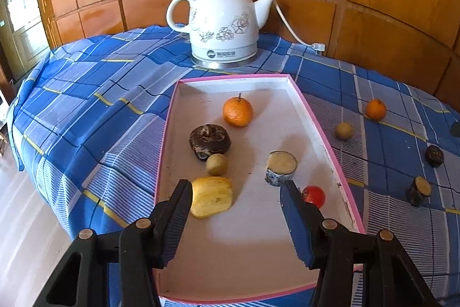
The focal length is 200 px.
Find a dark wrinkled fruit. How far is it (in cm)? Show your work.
Position in the image: (208, 139)
Edge pixels: (191, 148), (227, 133)
Apparent size = sqrt((227 - 191)^2 + (148 - 133)^2) = 39 px
True size ≈ 4.5 cm
Distance from the camera = focal length * true size / apparent size = 200 * 4.5 / 39 = 23.1 cm
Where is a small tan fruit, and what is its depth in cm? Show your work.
Position in the image: (217, 163)
Edge pixels: (206, 165), (228, 165)
Apparent size = 228 - 206 = 22 px
True size ≈ 2.4 cm
Distance from the camera = focal length * true size / apparent size = 200 * 2.4 / 22 = 21.8 cm
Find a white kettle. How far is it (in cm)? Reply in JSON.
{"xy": [224, 24], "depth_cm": 34.2}
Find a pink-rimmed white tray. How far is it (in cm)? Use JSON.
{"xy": [234, 255], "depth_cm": 16.2}
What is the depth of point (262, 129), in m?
0.276
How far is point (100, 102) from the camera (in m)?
0.320
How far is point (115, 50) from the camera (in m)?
0.534
